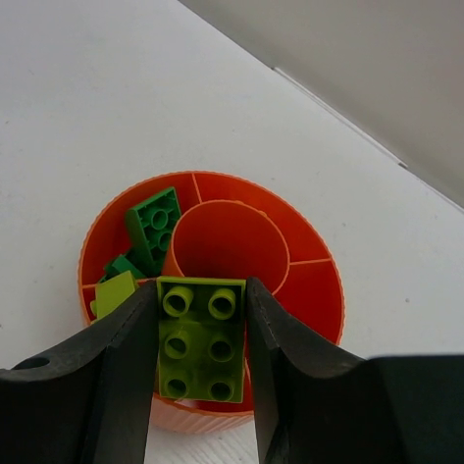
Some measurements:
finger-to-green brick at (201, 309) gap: 0.014 m.
